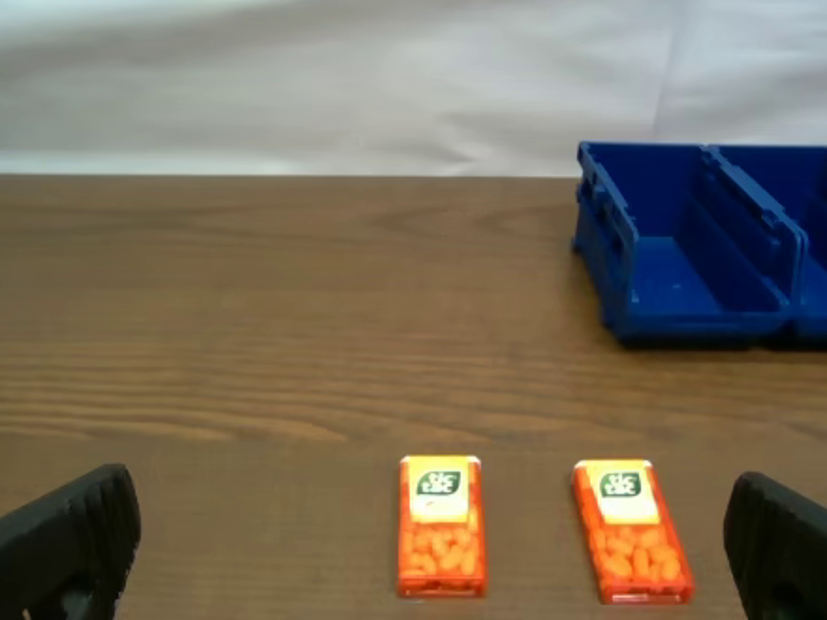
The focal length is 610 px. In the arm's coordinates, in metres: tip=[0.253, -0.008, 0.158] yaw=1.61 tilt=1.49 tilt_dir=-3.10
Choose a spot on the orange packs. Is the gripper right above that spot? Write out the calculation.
Orange packs: pixel (442, 527)
Spot straight below the gripper: below the picture
Offset right in the picture ≈ 0.004 m
Offset up in the picture ≈ 0.109 m
Picture right, in the arm's axes = (cos(yaw), sin(yaw)) = (cos(1.61), sin(1.61)) = (-0.039, 0.999)
Picture up, in the arm's axes = (-sin(yaw), cos(yaw)) = (-0.999, -0.039)
Move = offset right · picture right + offset up · picture up = 0.004 · (-0.039, 0.999) + 0.109 · (-0.999, -0.039) = (-0.109, 0.000) m
Goal = tip + move = (0.253, -0.008) + (-0.109, 0.000) = (0.144, -0.008) m
Length of the move = √((-0.109)² + 0.000²) = 0.109 m
Lined up (within 0.02 m)? 0.109 ≥ 0.02, so no
